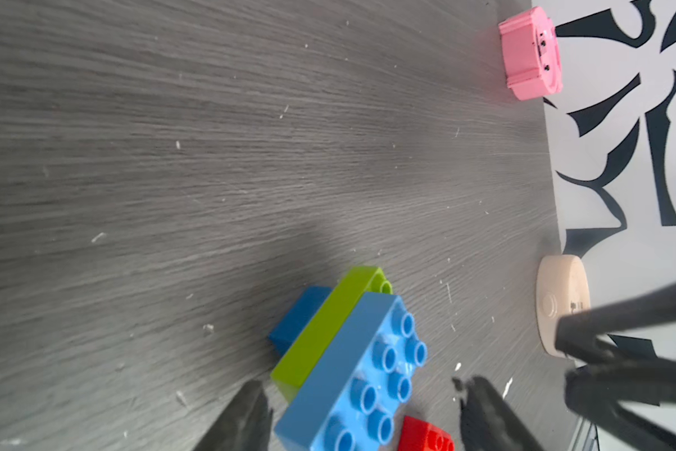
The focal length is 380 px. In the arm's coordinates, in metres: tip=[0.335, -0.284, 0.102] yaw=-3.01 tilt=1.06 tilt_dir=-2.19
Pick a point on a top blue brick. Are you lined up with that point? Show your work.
Top blue brick: at (335, 427)
Where the gripper would land if it went straight down: (192, 358)
Gap right in the image ~ 0.010 m
Gap up in the image ~ -0.011 m
Image right, in the arm's axes = (cos(yaw), sin(yaw)) = (cos(-3.01), sin(-3.01)) = (-0.991, -0.131)
Image up, in the arm's axes = (-sin(yaw), cos(yaw)) = (0.131, -0.991)
Move = gap right * image right + gap up * image up = 0.010 * (-0.991, -0.131) + (-0.011) * (0.131, -0.991) = (-0.011, 0.010) m
New position = tip + move = (0.335, -0.284) + (-0.011, 0.010) = (0.324, -0.274) m
Length of the move = sqrt((-0.011)**2 + 0.010**2) = 0.015 m
Lined up (within 0.02 m)? 0.015 < 0.02, so yes
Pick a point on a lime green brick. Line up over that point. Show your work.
Lime green brick: at (366, 279)
Where the gripper would land if it went straight down: (192, 358)
Gap right in the image ~ 0.051 m
Gap up in the image ~ 0.029 m
Image right, in the arm's axes = (cos(yaw), sin(yaw)) = (cos(-3.01), sin(-3.01)) = (-0.991, -0.131)
Image up, in the arm's axes = (-sin(yaw), cos(yaw)) = (0.131, -0.991)
Move = gap right * image right + gap up * image up = 0.051 * (-0.991, -0.131) + 0.029 * (0.131, -0.991) = (-0.047, -0.035) m
New position = tip + move = (0.335, -0.284) + (-0.047, -0.035) = (0.288, -0.319) m
Length of the move = sqrt((-0.047)**2 + (-0.035)**2) = 0.059 m
Lined up to begin with (within 0.02 m)? 0.059 >= 0.02, so no
